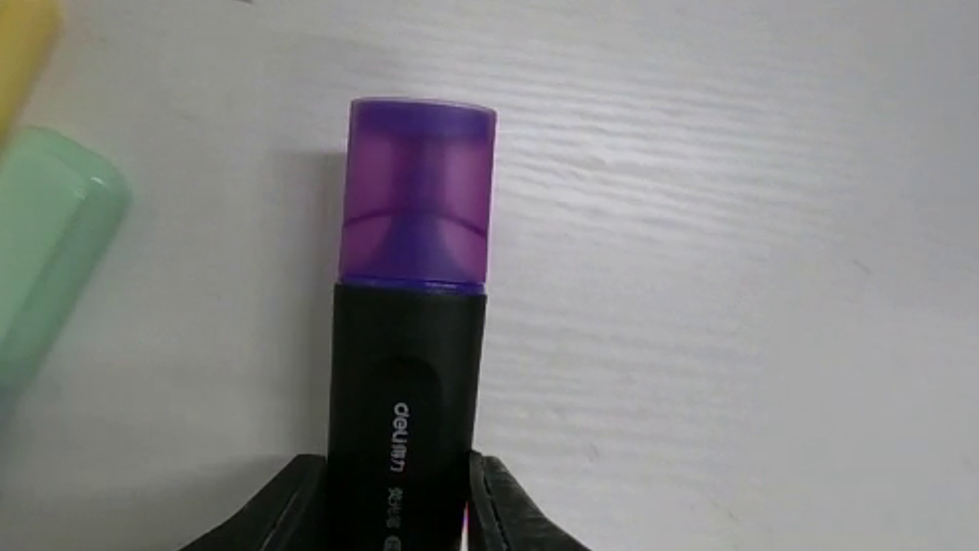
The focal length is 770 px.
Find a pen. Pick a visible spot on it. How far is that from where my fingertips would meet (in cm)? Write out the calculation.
Where the fingertips would meet: at (397, 470), depth ~ 14.9 cm
Pen: at (407, 340), depth ~ 13.3 cm
Ahead = object depth - fingertip depth = 13.3 - 14.9 = -1.6 cm
Right of the fingertips ~ 0.2 cm
Down from the fingertips ~ -2.4 cm
Total distance = sqrt(ahead**2 + right**2 + down**2) = sqrt((-1.6)**2 + 0.2**2 + (-2.4)**2) = 2.9 cm
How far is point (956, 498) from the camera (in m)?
0.20
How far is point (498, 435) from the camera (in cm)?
17.3
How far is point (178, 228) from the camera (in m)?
0.16
